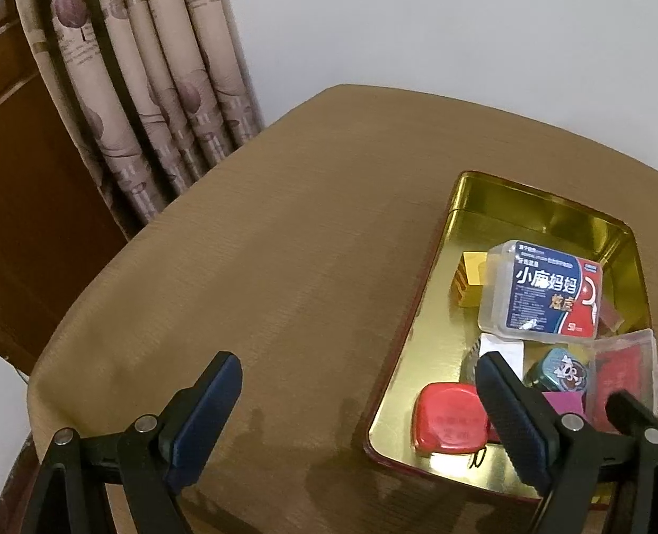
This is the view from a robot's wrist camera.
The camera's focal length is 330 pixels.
Camera-to-spot at pixel (244,125) range? Reply in plain English.

About 30.6 inches.

Using depth, how far is the spot at pixel (305,414) from the spot at pixel (366,175)? Reply in plain English.

Estimated: 10.5 inches.

Please estimate how far the spot at pixel (219,300) lies from the spot at pixel (477,454). Reply in plain English.

Around 9.3 inches.

Where along the depth axis is the spot at pixel (219,300), counting from the camera? Reply in plain English.

Somewhere near 10.7 inches.

